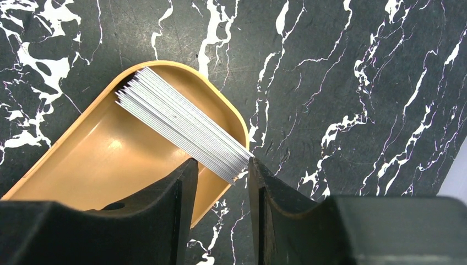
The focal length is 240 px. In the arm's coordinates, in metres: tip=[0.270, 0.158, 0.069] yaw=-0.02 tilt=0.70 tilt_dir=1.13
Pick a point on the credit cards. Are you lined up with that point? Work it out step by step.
Credit cards: pixel (182, 124)
Going straight down, the gripper lands at: (221, 163)
Offset right in the image ≈ -0.023 m
Offset up in the image ≈ 0.028 m
Image right, in the arm's axes = (cos(yaw), sin(yaw)) = (cos(-0.02), sin(-0.02)) = (1.000, -0.020)
Image up, in the arm's axes = (-sin(yaw), cos(yaw)) = (0.020, 1.000)
Move = offset right × image right + offset up × image up = -0.023 × (1.000, -0.020) + 0.028 × (0.020, 1.000) = (-0.022, 0.028) m
New position = tip + move = (0.270, 0.158) + (-0.022, 0.028) = (0.248, 0.186) m
Distance to move = √((-0.022)² + 0.028²) = 0.036 m
Lined up (within 0.02 m)? 0.036 ≥ 0.02, so no
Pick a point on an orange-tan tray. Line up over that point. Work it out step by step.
Orange-tan tray: pixel (110, 160)
Going straight down, the gripper lands at: (221, 163)
Offset right in the image ≈ -0.070 m
Offset up in the image ≈ -0.006 m
Image right, in the arm's axes = (cos(yaw), sin(yaw)) = (cos(-0.02), sin(-0.02)) = (1.000, -0.020)
Image up, in the arm's axes = (-sin(yaw), cos(yaw)) = (0.020, 1.000)
Move = offset right × image right + offset up × image up = -0.070 × (1.000, -0.020) + (-0.006) × (0.020, 1.000) = (-0.070, -0.005) m
New position = tip + move = (0.270, 0.158) + (-0.070, -0.005) = (0.200, 0.153) m
Distance to move = √((-0.070)² + (-0.005)²) = 0.070 m
Lined up before the move (within 0.02 m)? 0.070 ≥ 0.02, so no
